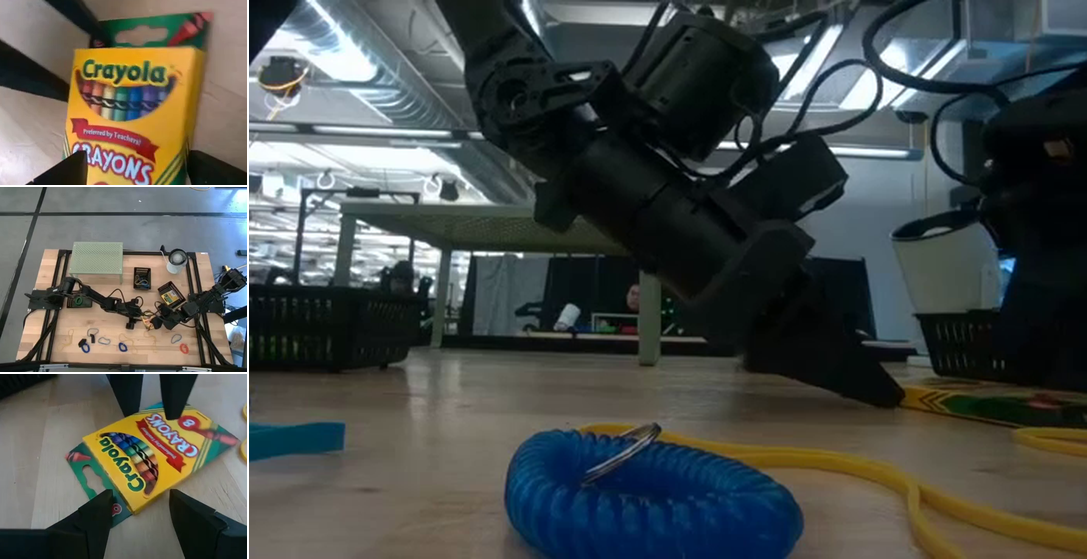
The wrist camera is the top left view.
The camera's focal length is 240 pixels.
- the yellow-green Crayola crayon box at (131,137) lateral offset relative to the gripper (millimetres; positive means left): 5
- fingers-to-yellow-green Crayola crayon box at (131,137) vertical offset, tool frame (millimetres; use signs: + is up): 7
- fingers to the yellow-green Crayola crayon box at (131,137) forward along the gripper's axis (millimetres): 10
